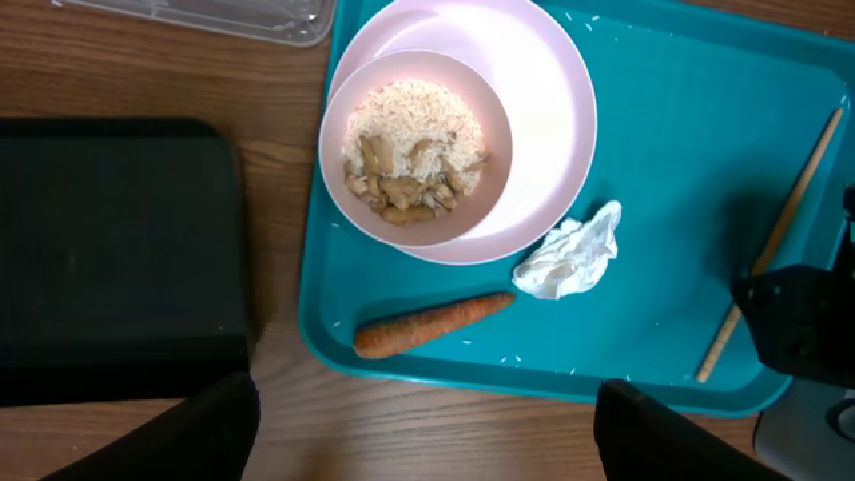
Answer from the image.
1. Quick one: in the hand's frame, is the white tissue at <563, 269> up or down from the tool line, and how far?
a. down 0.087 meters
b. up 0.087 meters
a
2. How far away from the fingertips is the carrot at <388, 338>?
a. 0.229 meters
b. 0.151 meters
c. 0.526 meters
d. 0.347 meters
a
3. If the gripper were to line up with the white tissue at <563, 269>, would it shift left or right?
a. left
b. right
b
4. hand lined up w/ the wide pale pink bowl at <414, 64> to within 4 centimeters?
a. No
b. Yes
a
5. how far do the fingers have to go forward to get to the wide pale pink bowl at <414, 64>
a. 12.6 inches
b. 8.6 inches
b
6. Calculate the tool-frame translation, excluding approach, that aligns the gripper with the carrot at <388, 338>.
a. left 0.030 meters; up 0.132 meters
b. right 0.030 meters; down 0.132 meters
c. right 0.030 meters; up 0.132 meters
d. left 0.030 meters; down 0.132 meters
d
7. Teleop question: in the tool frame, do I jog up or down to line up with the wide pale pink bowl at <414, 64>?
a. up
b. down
a
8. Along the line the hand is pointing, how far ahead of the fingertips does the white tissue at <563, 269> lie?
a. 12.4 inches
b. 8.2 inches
b
